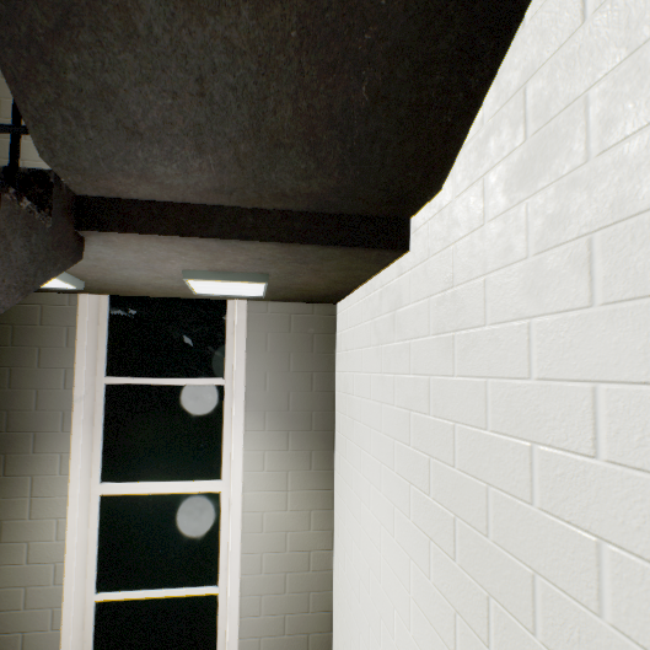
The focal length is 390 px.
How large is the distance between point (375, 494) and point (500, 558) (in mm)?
1175

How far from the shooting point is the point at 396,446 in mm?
1995

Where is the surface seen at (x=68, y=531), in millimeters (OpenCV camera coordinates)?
(-1988, 1600, 2850)

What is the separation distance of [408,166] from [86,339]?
9.09 feet

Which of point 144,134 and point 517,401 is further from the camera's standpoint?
point 144,134

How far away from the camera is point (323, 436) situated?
3339 mm

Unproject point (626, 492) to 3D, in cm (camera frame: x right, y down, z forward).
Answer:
(60, 34, 81)

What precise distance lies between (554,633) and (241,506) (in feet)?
8.58

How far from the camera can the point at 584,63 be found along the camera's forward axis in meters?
0.98

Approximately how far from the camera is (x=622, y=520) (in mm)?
809

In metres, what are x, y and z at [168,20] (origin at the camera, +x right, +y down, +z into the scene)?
(-0.43, -0.84, 1.11)

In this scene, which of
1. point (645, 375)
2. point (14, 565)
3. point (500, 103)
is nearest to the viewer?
point (645, 375)

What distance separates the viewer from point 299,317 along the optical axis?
3412mm

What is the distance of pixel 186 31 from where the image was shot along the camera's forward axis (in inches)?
44.7

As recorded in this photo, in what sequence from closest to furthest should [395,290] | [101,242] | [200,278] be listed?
[101,242] < [395,290] < [200,278]

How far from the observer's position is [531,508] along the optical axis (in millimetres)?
1055

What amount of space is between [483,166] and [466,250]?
272 millimetres

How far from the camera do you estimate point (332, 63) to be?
4.07 ft

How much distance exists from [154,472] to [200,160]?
276 centimetres

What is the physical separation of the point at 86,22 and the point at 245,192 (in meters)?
0.70

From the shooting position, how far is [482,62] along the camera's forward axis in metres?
1.29

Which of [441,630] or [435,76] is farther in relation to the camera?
[441,630]

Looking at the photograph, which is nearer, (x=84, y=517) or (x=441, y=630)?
(x=441, y=630)
